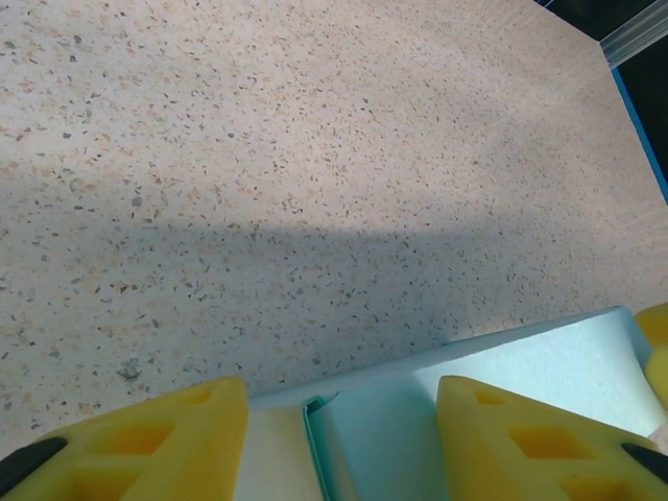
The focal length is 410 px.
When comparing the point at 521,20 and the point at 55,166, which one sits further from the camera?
the point at 521,20

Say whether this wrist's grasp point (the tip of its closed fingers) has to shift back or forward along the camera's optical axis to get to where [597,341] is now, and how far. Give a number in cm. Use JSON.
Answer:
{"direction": "forward", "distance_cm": 4.8}

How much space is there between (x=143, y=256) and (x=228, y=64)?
124mm

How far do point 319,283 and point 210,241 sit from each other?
0.06 m

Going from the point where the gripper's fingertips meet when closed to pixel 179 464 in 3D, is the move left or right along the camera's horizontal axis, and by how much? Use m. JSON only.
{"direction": "left", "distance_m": 0.024}

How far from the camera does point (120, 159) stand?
7.09 inches

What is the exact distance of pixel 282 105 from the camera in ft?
0.79

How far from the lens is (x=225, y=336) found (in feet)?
0.59

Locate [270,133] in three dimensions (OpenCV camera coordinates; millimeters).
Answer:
(-36, -66, 229)

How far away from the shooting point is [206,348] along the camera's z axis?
0.17 meters

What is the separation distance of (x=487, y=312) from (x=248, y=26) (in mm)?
240

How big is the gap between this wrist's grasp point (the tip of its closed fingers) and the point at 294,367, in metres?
0.10

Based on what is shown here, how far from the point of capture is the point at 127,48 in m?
0.20

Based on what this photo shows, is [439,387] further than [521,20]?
No

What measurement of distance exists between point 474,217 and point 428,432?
0.24m

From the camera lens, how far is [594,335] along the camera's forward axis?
14.2 centimetres

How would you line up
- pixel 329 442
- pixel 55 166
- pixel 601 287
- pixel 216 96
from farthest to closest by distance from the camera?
pixel 601 287
pixel 216 96
pixel 55 166
pixel 329 442

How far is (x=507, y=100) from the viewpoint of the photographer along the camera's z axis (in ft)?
1.30

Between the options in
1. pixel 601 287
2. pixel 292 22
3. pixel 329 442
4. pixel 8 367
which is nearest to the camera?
pixel 329 442

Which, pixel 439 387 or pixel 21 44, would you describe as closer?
pixel 439 387

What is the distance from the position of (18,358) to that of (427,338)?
0.635ft

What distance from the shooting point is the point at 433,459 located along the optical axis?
89 mm

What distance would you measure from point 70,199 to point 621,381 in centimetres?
21.8

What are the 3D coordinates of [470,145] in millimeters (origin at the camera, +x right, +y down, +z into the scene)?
(112, -86, 333)

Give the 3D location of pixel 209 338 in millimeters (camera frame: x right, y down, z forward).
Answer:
(-54, 38, 175)

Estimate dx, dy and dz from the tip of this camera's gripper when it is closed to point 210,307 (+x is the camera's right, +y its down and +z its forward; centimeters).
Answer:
(-5.6, -0.9, 8.7)

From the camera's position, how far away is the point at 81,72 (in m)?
0.18
